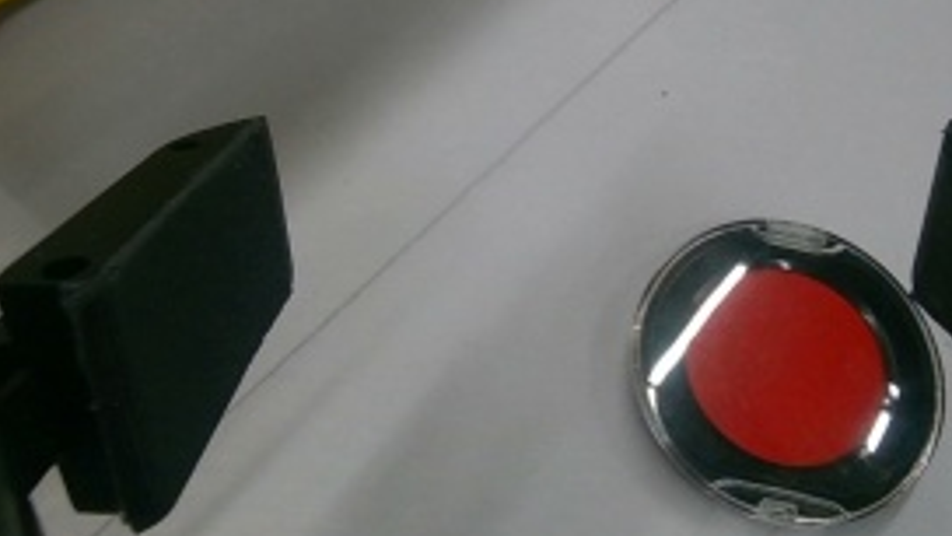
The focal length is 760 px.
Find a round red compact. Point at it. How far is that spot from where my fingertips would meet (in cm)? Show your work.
Where the fingertips would meet: pixel (586, 191), depth ≈ 10.8 cm
Round red compact: pixel (785, 362), depth ≈ 15.1 cm
Forward = object depth - fingertip depth = 15.1 - 10.8 = 4.3 cm
Right of the fingertips ≈ 4.1 cm
Down from the fingertips ≈ 3.2 cm
Distance = √(forward² + right² + down²) = √(4.3² + 4.1² + 3.2²) = 6.7 cm
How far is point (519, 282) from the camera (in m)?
0.16
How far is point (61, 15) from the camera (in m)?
0.19
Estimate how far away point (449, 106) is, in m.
0.18
